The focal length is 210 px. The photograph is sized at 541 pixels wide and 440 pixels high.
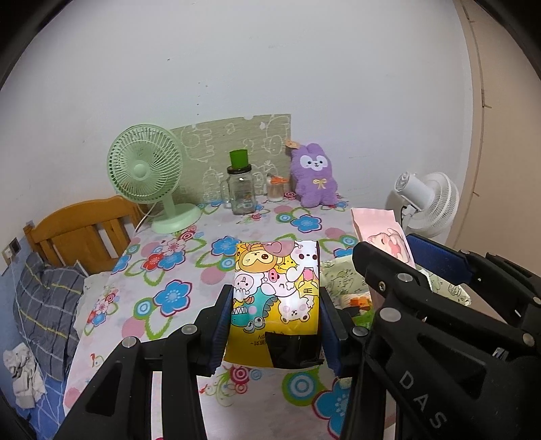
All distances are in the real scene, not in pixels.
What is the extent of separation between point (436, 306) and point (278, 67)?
2.374 feet

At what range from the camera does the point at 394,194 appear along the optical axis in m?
0.82

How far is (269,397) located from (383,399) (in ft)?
0.75

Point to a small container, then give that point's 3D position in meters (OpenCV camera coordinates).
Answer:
(277, 188), at (0.016, -0.152, 0.647)

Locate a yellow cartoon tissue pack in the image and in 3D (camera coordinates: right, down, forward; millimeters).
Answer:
(276, 290), at (2, 28, 105)

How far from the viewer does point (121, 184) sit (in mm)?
419

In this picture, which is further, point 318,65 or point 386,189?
point 386,189

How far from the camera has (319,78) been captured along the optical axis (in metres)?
0.54

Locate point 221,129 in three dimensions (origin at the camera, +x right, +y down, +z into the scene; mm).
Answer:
(-166, -346, 596)

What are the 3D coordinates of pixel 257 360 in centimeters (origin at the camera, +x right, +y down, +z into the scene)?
(-0.7, 5.9, 8.7)

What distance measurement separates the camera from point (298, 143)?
659 millimetres

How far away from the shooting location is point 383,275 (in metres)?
0.09

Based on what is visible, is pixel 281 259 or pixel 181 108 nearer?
pixel 281 259

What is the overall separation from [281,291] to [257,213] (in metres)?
0.52

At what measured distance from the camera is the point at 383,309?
0.06 meters

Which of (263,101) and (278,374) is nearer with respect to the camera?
(278,374)

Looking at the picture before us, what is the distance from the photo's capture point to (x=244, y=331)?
9.2 centimetres

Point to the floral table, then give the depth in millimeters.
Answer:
(176, 257), 461 millimeters

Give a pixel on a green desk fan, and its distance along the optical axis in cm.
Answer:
(145, 172), 41.3 cm

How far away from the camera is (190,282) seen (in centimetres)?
39.1

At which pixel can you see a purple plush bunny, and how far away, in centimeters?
(314, 176), 60.2 centimeters

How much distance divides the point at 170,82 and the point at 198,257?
564 mm
